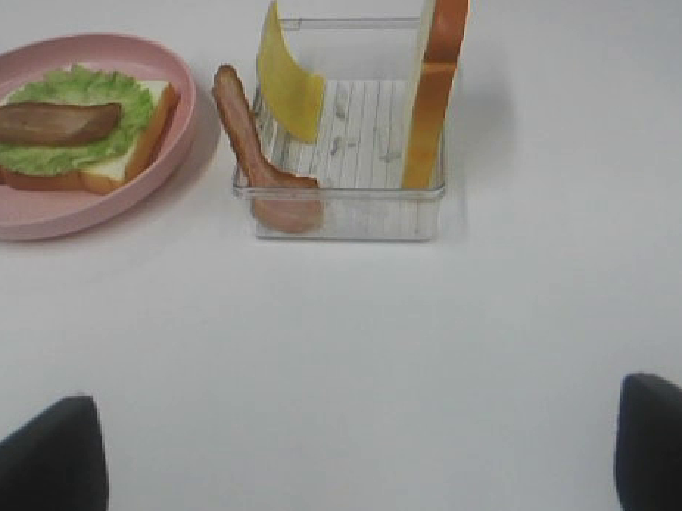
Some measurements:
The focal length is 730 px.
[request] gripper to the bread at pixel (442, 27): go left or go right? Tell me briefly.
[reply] Easy: right.
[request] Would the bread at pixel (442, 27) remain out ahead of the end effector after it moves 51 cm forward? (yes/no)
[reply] No.
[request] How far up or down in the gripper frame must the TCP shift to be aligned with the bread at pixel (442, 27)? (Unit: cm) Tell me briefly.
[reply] Offset is 3.8 cm up.
